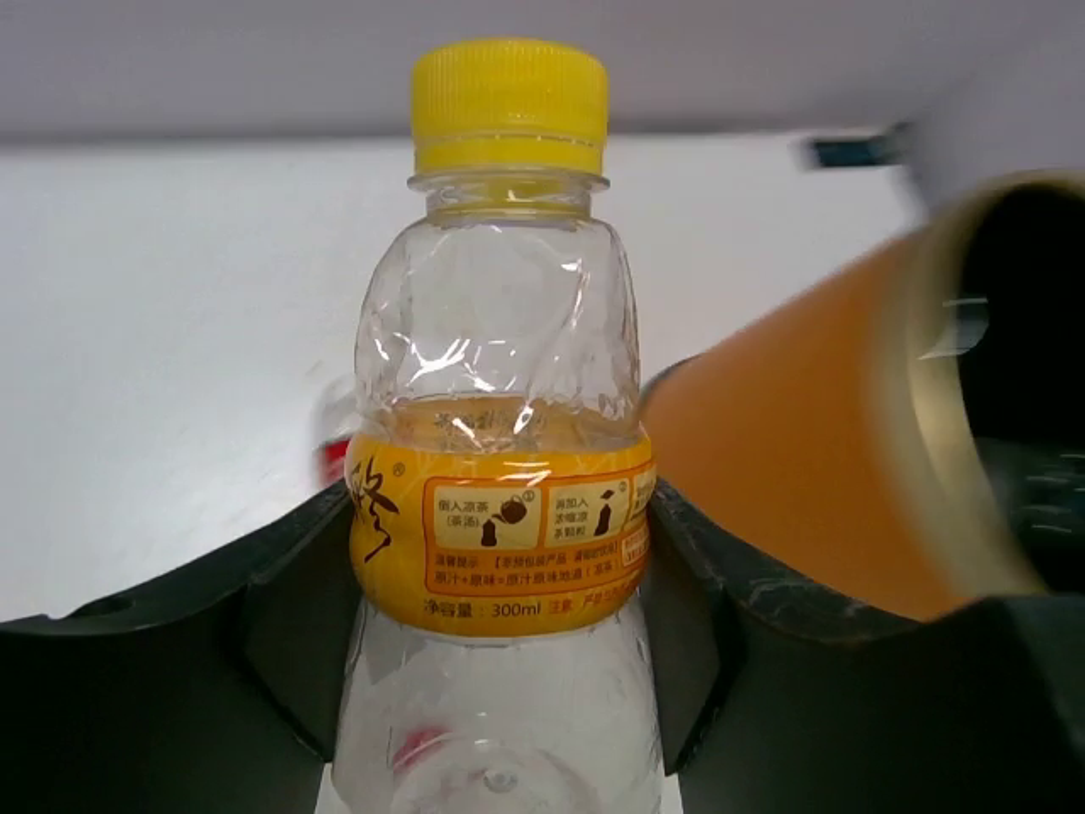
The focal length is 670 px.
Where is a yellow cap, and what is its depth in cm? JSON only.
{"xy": [514, 102], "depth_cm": 10.5}
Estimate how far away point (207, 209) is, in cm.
44.4
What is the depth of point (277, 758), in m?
0.088
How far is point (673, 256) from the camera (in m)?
0.559
